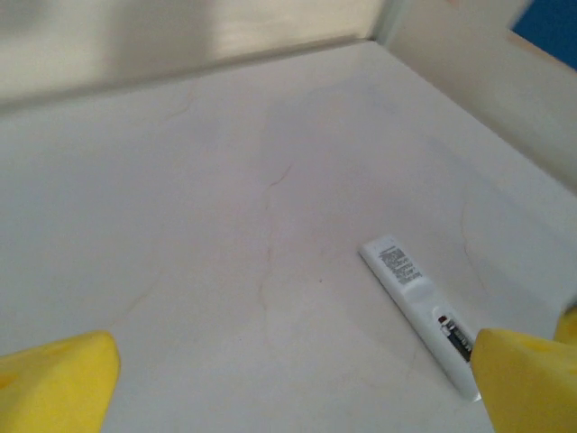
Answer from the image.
Which is the more distant of the surface at (73, 65) and the white remote control at (416, 302)?
(A) the surface at (73, 65) (B) the white remote control at (416, 302)
Answer:
A
Which is at less depth: the surface at (452, 299) or the surface at (137, 395)?
(A) the surface at (452, 299) (B) the surface at (137, 395)
Answer:
B
Please report the distance between the lens and the surface at (40, 395).
(A) 4.5 centimetres (B) 6.6 centimetres
Answer:
B
Tell me how far it is between the white remote control at (416, 302) and the surface at (40, 395).
(A) 24.6 centimetres (B) 34.7 centimetres (C) 17.5 centimetres
Answer:
B
How far back from the lens is the surface at (149, 51)?
(A) 29.5 centimetres (B) 50.7 centimetres (C) 17.1 centimetres (D) 87.3 centimetres
Answer:
B
If I drew a straight line from the surface at (137, 395) to the surface at (452, 299), how long would it be?
(A) 32.7 centimetres (B) 58.7 centimetres (C) 18.2 centimetres (D) 10.2 centimetres
Answer:
A
What depth would a depth sensor at the camera report for the surface at (49, 311)?
(A) 14.4 centimetres (B) 29.1 centimetres
Answer:
B
